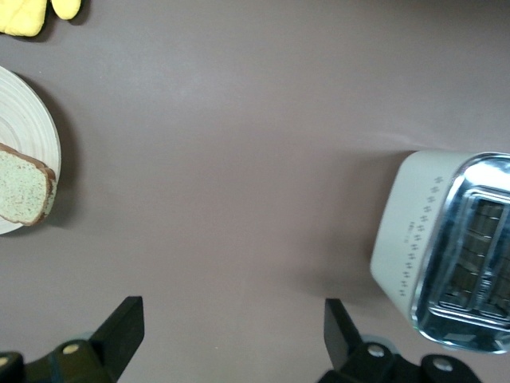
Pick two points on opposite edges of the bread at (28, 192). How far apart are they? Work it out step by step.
Physical size: about 11.5 cm
Edge pixels: (28, 156), (28, 225)
Apparent size = 225 - 156 = 69 px
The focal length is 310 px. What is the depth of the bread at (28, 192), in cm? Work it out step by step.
Distance from the camera = focal length * physical size / apparent size = 310 * 11.5 / 69 = 51.7 cm
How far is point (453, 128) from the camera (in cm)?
51.6
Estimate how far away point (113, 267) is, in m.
0.572
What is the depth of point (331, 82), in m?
0.511
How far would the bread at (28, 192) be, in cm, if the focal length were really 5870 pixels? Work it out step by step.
Distance from the camera = focal length * physical size / apparent size = 5870 * 11.5 / 69 = 978.3 cm
